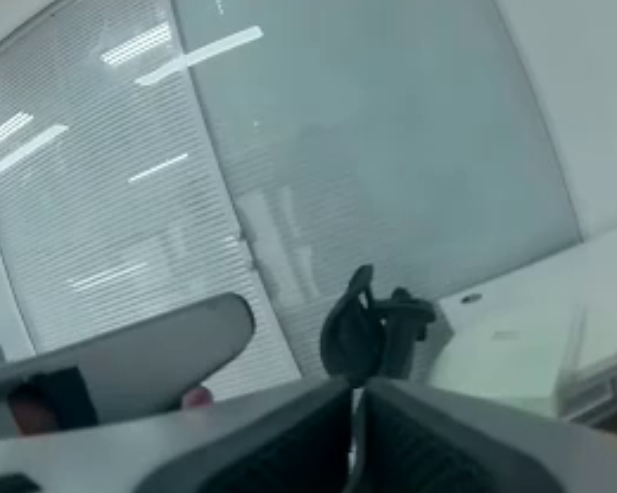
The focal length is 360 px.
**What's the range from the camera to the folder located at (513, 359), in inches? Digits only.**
21.1

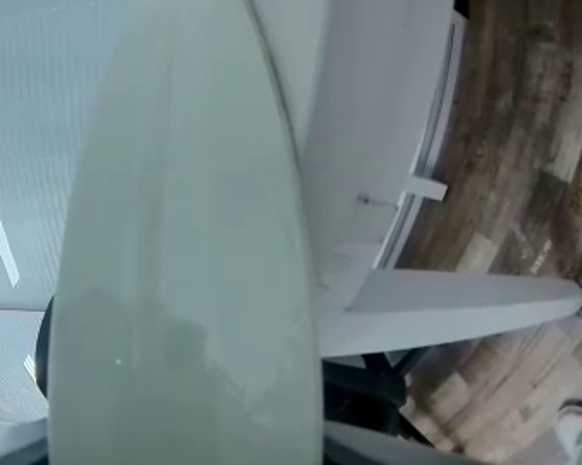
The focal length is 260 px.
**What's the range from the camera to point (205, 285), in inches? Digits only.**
2.5

